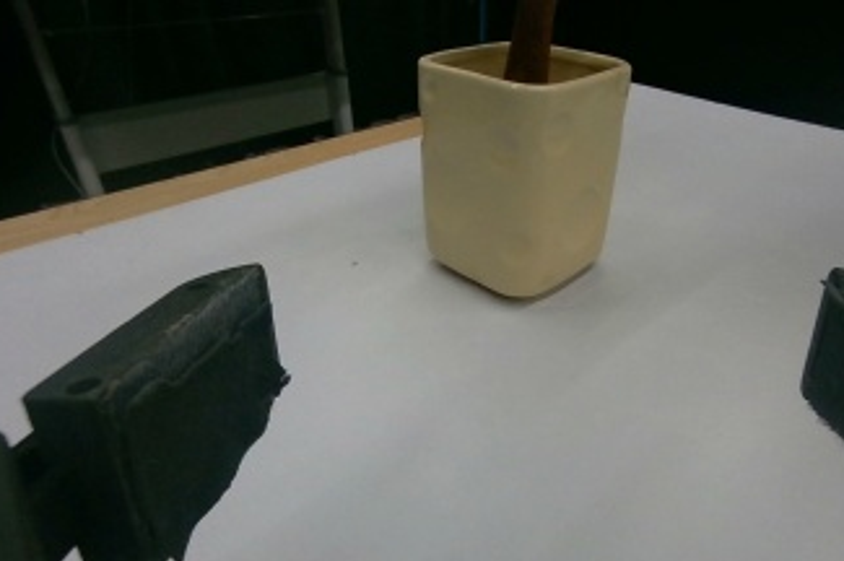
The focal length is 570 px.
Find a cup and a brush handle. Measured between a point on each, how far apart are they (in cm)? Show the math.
Cup: at (523, 162), depth ~ 24.8 cm
Brush handle: at (531, 40), depth ~ 24.7 cm
Difference in the image plane ~ 5.4 cm
Depth difference = 24.8 - 24.7 = 0.1 cm
Straight-line distance = sqrt(difference in the image plane**2 + depth difference**2) = sqrt(5.4**2 + 0.1**2) = 5.4 cm
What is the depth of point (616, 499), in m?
0.199
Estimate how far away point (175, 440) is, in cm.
6.1
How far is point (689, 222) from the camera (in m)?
0.386
